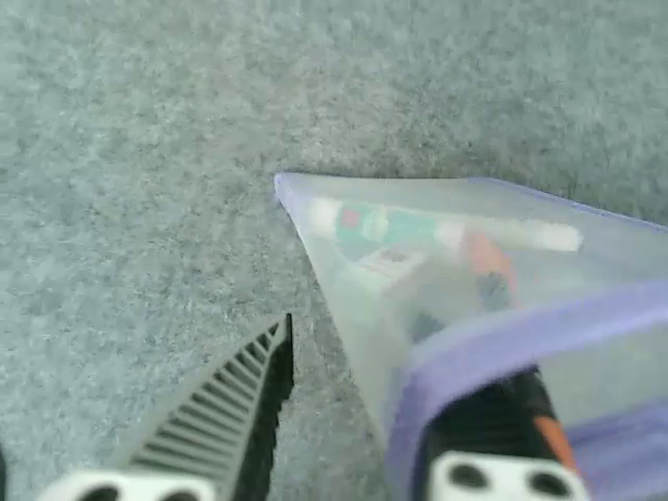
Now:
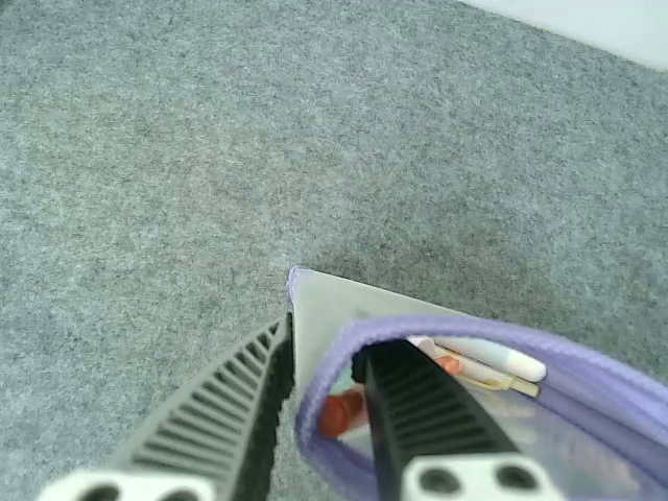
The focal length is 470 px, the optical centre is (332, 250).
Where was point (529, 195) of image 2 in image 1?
[594, 103]
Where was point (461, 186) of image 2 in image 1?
[521, 84]
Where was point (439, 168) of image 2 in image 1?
[500, 61]
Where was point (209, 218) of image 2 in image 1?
[240, 96]
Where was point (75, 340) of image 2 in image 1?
[96, 214]
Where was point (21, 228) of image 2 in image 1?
[36, 87]
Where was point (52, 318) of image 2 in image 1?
[72, 189]
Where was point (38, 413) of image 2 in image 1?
[59, 283]
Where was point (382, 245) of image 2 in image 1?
[424, 144]
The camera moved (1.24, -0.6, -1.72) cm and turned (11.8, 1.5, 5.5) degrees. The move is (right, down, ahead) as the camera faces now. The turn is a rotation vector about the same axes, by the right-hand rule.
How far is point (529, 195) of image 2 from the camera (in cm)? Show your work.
Same point in image 1: (594, 103)
Lens distortion: small
Corrected for the turn = (594, 103) rotated by (-11.8, -1.5, -5.5) degrees = (557, 183)
Shift in x = 557 - 529 = 28 px
Pixels from centre = 557 - 332 = 225 px
Depth = (focal length * move right - pixels from centre * move ahead) / shift = (470 * 1.24 - 225 * (-1.72)) / 28 = (582.8 - (-387)) / 28 = 969.8 / 28 = 34.6 cm
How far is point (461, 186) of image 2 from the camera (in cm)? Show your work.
Same point in image 1: (521, 84)
Lens distortion: small
Corrected for the turn = (521, 84) rotated by (-11.8, -1.5, -5.5) degrees = (486, 172)
Shift in x = 486 - 461 = 25 px
Pixels from centre = 486 - 332 = 154 px
Depth = (focal length * move right - pixels from centre * move ahead) / shift = (470 * 1.24 - 154 * (-1.72)) / 25 = (582.8 - (-264.88)) / 25 = 847.68 / 25 = 33.9 cm
